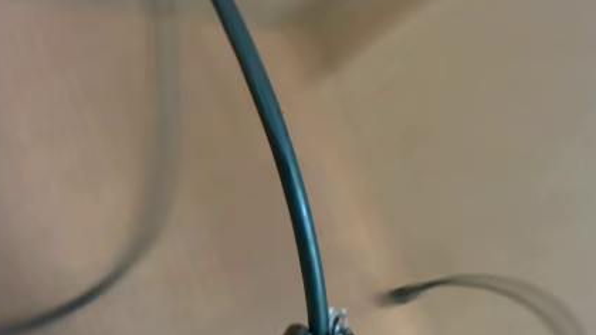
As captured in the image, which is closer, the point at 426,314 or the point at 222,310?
the point at 222,310

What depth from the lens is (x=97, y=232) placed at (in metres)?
0.245

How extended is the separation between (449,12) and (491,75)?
2.21 inches

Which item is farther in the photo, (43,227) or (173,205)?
(173,205)

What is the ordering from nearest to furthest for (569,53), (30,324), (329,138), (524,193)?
(30,324) < (569,53) < (524,193) < (329,138)

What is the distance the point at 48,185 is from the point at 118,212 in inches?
1.42

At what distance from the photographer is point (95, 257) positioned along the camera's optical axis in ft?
0.782

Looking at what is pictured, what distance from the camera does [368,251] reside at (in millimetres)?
377

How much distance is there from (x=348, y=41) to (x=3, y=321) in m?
0.301

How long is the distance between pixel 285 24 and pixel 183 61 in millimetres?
121

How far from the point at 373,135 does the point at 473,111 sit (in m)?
0.084

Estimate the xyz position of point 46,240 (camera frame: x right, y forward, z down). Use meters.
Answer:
(-0.121, 0.227, 0.035)

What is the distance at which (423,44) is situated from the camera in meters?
0.340

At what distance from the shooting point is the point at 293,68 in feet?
1.377

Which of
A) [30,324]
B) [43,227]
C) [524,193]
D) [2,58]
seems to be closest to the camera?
[30,324]

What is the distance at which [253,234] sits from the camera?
1.012ft

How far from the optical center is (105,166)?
0.869ft

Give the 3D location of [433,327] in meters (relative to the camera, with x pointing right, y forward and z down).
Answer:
(0.108, 0.356, 0.127)

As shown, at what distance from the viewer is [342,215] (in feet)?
1.233

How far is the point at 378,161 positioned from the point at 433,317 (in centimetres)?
13.2

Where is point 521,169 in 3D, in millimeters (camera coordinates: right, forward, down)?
(151, 301, 1)

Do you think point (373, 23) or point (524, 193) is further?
point (373, 23)

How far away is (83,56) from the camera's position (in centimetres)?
28.9
